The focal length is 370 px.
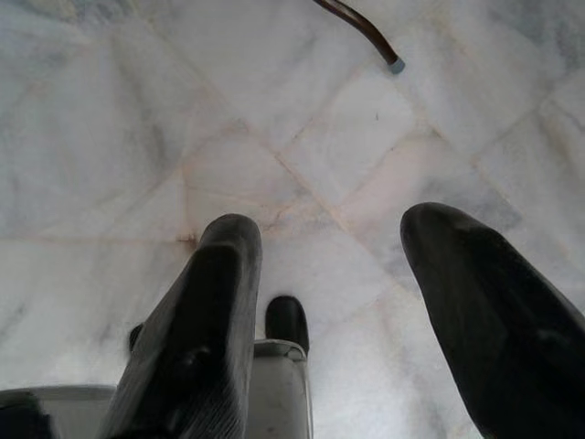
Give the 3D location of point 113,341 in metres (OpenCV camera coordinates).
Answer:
(-0.312, 0.218, 0.639)

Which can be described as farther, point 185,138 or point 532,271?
point 185,138

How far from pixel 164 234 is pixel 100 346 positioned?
21.9 centimetres

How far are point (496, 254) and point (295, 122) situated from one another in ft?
2.12

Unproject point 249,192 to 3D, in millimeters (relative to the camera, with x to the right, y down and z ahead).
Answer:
(-80, -42, 675)

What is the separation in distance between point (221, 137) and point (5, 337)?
512 millimetres

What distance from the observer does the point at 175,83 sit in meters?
0.70

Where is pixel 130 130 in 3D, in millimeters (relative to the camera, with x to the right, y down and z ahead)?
(-306, -159, 690)

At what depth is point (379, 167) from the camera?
26.78 inches

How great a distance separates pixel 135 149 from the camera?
0.69 m

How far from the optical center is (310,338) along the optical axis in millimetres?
644

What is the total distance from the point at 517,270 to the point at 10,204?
2.711ft

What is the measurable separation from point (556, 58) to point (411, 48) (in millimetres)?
283

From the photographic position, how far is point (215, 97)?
697 millimetres

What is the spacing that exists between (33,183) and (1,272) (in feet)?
0.55

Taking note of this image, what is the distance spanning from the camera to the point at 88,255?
659 millimetres

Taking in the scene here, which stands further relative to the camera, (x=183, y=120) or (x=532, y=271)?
(x=183, y=120)

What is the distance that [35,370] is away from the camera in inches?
24.97

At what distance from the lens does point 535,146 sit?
2.268 ft

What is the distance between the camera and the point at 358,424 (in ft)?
2.06

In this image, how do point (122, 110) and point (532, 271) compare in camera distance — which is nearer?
point (532, 271)
